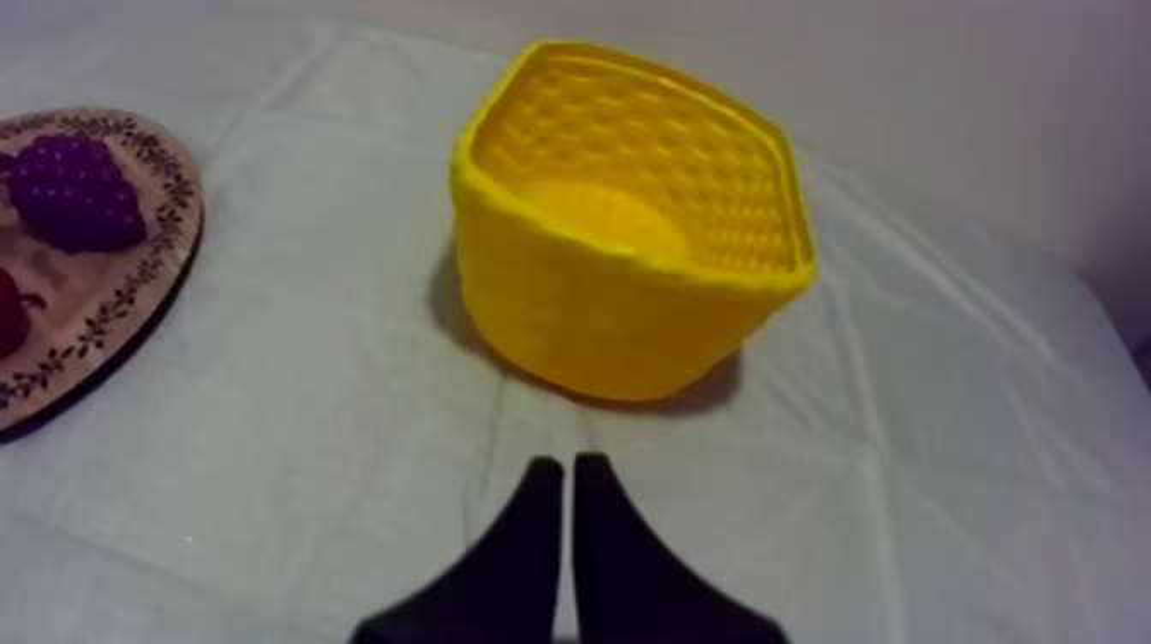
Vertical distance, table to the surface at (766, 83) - 2.0 inches
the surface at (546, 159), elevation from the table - 0.8 inches
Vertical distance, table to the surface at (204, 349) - 0.0 inches
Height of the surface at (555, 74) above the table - 3.3 inches
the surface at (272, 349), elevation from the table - 0.0 inches
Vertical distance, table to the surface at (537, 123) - 1.8 inches
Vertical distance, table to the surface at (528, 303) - 2.3 inches
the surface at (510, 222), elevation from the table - 3.9 inches
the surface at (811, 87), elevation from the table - 2.5 inches
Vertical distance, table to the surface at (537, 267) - 3.3 inches
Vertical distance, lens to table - 10.4 inches
